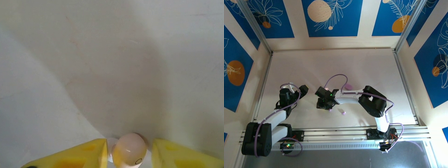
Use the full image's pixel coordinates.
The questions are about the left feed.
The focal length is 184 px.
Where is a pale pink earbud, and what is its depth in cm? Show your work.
Location: (129, 153)
Edges: (115, 166), (143, 139)
Apparent span = √((143 - 115)² + (166 - 139)²) = 39 px
Actual span ≈ 1.9 cm
Depth = focal length · actual span / apparent span = 184 · 1.9 / 39 = 9.0 cm
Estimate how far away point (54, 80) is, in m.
0.110
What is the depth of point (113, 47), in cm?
8.2
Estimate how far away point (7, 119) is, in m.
0.158
